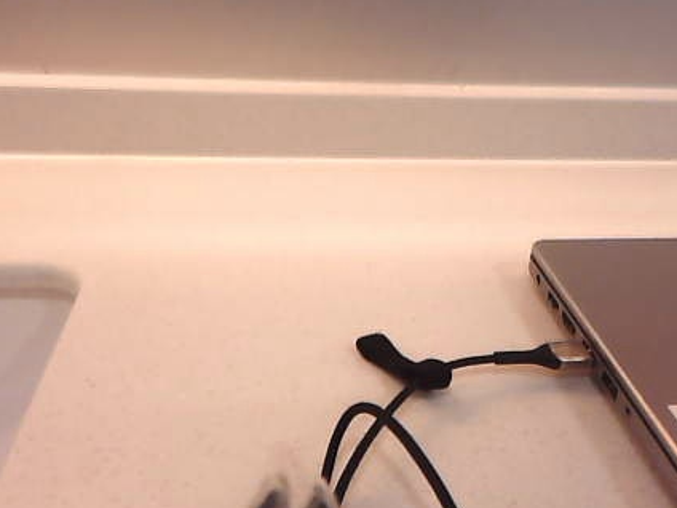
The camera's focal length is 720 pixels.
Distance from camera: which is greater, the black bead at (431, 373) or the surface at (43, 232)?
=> surface at (43, 232)
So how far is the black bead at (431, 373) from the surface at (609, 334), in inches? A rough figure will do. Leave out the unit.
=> 3
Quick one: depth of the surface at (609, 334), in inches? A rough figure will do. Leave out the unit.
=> 12
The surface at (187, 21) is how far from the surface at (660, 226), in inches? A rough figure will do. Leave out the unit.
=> 13
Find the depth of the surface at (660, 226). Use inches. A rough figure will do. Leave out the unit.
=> 18
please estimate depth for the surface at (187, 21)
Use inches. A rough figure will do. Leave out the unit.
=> 19
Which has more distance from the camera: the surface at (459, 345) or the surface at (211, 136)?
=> surface at (211, 136)
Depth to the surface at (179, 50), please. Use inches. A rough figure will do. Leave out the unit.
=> 19
